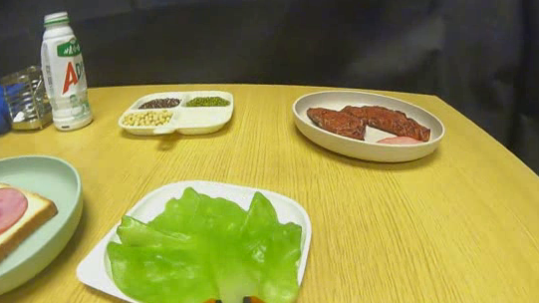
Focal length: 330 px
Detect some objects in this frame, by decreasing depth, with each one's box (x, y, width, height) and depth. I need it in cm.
- metal grater: [0, 66, 52, 64]; 45.0 cm
- white divided plate: [118, 91, 116, 45]; 44.1 cm
- white bottle: [41, 12, 52, 119]; 41.1 cm
- brown meat slice: [342, 106, 88, 36]; 40.4 cm
- brown meat slice: [307, 108, 59, 33]; 39.3 cm
- white divided plate: [292, 91, 152, 71]; 32.2 cm

